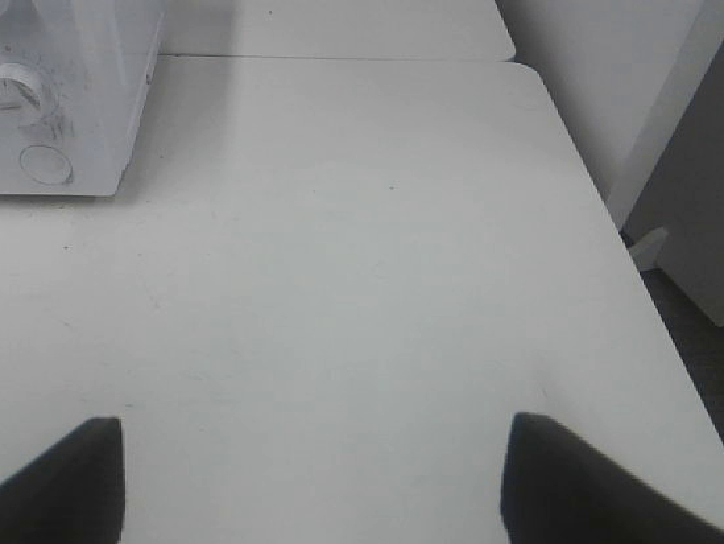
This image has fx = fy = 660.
Q1. Suppose a half-photo thumbnail must include the round button at (44, 164). Which half, right or left, should it show?
A1. left

Q2. Which side edge of the frame is the round button at (44, 164) farthest from: left or right?
A2. right

